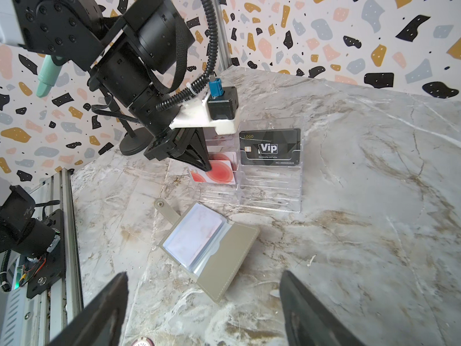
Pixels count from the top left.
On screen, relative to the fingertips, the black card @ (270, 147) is higher.
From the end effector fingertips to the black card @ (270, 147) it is 10 in.
